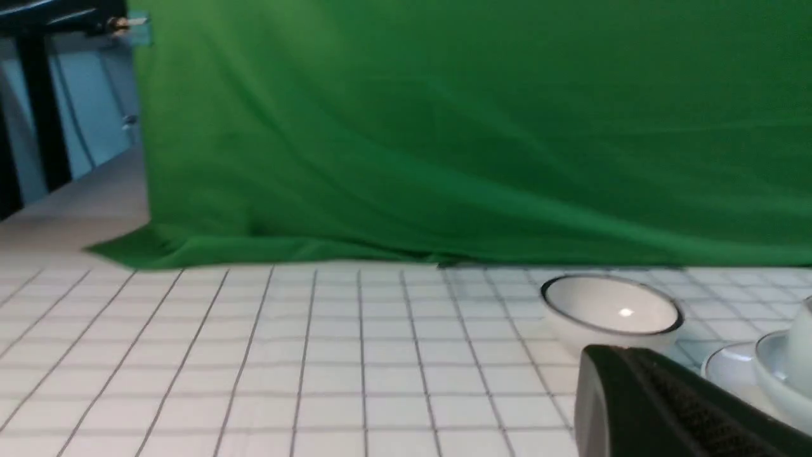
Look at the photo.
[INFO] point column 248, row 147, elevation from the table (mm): 135
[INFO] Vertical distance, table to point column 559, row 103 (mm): 193
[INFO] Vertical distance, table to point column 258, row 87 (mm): 200
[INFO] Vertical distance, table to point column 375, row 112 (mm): 177
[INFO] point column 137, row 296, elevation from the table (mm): 0
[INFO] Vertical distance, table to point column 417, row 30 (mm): 264
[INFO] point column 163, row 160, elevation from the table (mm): 119
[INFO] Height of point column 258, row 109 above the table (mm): 177
